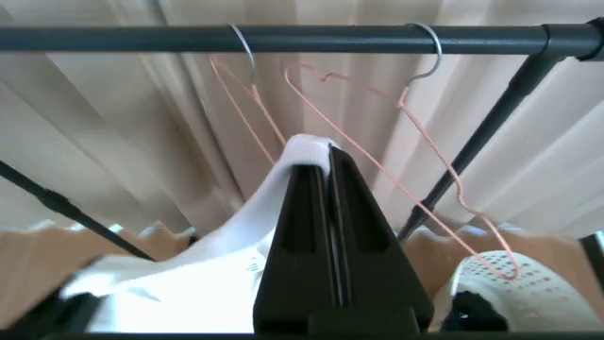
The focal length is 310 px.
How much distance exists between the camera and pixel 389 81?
1.817 feet

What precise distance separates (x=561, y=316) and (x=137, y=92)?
1.354 metres

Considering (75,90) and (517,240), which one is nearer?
(75,90)

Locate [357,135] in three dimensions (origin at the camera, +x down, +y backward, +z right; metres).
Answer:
(-0.076, -0.705, 0.132)

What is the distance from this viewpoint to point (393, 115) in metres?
0.618

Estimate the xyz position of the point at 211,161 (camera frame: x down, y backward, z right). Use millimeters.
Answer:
(-17, -775, -223)

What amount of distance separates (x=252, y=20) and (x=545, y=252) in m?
1.542

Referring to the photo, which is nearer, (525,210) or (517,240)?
(525,210)

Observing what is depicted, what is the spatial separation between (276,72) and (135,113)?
1.090 ft

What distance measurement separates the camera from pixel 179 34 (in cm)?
25.6

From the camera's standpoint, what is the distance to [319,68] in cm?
53.8

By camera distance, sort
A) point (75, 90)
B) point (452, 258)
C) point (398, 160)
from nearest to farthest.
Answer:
point (75, 90)
point (398, 160)
point (452, 258)

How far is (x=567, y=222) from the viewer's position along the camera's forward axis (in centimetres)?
115.0

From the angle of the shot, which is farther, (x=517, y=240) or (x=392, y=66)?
(x=517, y=240)

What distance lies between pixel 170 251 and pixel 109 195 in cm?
45.4

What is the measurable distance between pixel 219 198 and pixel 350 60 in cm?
65.9

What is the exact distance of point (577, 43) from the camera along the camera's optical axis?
0.238m

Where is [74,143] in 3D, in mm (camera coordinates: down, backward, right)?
(-63, -739, -553)

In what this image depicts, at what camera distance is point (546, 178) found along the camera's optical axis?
0.847 meters

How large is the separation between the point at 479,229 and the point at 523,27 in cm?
121.8

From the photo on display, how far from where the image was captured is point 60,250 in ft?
4.581

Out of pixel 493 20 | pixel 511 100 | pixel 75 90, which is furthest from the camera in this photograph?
pixel 75 90

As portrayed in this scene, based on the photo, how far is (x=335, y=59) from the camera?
535mm
